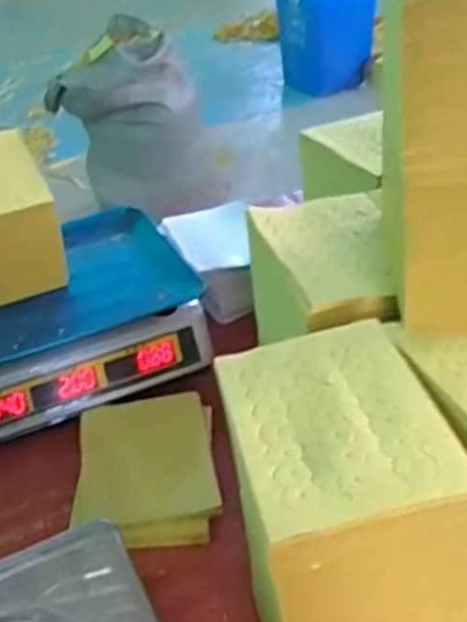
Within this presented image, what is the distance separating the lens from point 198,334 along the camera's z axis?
0.797m

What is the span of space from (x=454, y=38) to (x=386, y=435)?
229 mm

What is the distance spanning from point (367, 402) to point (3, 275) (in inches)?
18.02

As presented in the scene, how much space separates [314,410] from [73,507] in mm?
316

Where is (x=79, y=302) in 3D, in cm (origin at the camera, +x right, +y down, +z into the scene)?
(-16.3, -0.9, 79.6)

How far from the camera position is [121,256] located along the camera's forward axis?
0.861 meters

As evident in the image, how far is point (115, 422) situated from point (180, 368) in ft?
0.301

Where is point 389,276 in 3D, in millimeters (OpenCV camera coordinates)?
(117, -26, 578)

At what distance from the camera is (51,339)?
74.6 cm

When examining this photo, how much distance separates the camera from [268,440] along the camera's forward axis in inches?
17.68

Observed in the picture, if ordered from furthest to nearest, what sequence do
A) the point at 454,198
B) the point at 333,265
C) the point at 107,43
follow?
the point at 107,43
the point at 333,265
the point at 454,198

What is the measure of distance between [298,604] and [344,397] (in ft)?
0.400

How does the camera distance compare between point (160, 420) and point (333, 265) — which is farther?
point (160, 420)

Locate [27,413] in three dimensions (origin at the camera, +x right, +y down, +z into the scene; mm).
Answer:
(-205, 102, 749)

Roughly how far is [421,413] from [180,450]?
12.25 inches

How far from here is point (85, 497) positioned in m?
0.686

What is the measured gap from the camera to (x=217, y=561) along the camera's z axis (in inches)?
25.04

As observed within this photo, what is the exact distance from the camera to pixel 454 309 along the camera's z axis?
50.6cm

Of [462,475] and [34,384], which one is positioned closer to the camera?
[462,475]

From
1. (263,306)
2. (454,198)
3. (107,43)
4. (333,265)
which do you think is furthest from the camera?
(107,43)

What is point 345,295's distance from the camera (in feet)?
1.833

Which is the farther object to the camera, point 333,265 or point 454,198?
point 333,265

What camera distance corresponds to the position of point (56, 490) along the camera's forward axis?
0.730 meters
